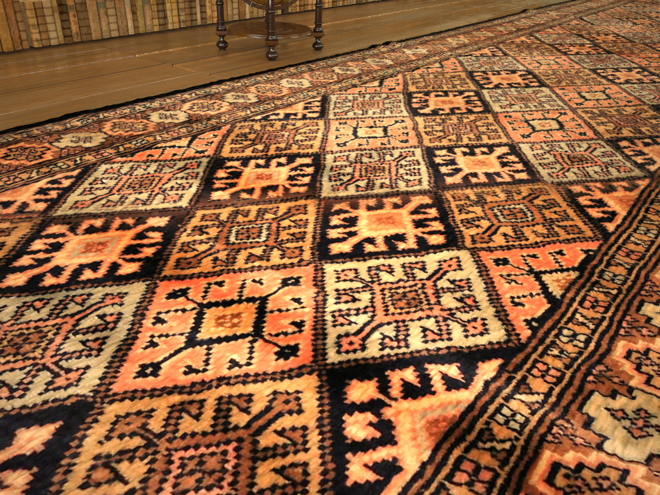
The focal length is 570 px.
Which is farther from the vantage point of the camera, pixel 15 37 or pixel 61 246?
pixel 15 37

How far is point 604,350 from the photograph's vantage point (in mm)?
2117

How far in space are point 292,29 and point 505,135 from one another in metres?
3.37

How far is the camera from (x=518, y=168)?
3.65m

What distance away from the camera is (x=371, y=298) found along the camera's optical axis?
2351 millimetres

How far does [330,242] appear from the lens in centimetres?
274

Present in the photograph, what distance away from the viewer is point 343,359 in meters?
2.02

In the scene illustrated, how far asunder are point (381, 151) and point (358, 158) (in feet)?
0.77

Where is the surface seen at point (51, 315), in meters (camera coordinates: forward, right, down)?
(2.18, -1.06, 0.22)

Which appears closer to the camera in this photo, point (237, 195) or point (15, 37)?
point (237, 195)

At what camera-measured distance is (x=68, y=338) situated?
81.4 inches

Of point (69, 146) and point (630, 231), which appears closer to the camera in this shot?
point (630, 231)

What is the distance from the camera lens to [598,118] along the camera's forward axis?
183 inches

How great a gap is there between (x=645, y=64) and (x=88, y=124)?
6032 mm

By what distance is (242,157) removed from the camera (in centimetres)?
365

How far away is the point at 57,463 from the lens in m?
1.60

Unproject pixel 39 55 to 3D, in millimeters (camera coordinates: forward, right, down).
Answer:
(6030, -3064, -2151)

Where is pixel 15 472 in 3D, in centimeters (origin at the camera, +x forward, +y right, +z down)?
(157, -87, 59)

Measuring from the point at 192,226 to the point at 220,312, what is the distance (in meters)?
0.75

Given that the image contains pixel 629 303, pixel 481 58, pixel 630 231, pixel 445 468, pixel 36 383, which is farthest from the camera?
pixel 481 58

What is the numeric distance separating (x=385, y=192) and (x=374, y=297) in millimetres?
1065

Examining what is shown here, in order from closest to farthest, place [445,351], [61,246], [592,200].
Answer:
[445,351]
[61,246]
[592,200]

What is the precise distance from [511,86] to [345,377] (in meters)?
4.44
